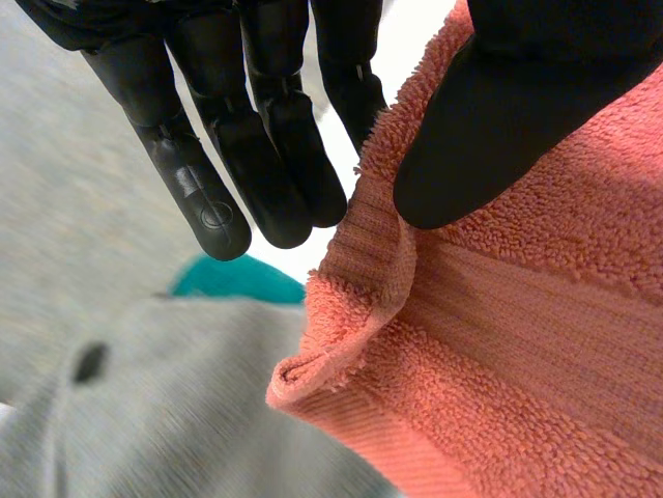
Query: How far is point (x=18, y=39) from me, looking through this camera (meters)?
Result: I'd estimate 0.467 m.
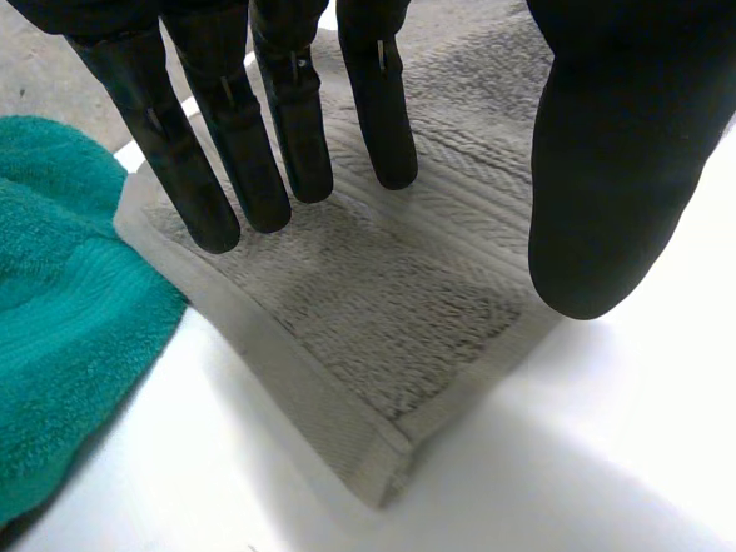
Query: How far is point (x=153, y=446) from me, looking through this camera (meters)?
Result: I'd estimate 0.164 m.
